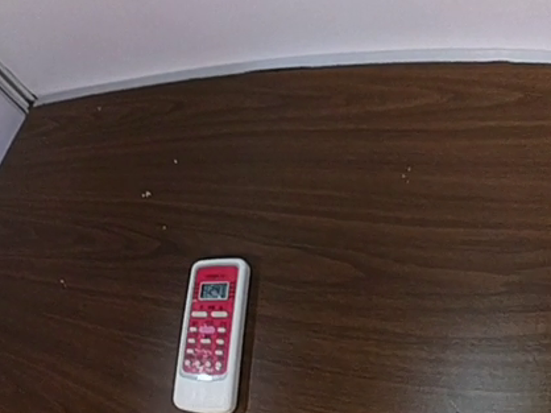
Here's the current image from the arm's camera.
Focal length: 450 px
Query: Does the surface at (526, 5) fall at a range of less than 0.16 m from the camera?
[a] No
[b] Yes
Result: a
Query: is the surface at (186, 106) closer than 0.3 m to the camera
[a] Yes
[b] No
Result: b
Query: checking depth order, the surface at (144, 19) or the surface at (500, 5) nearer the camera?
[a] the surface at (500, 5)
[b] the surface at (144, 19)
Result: a
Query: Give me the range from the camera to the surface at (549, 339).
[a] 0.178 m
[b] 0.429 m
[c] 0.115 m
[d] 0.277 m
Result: d
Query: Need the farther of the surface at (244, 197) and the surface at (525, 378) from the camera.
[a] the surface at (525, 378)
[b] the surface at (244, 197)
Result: b
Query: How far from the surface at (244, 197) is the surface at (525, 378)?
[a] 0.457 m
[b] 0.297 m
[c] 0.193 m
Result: b
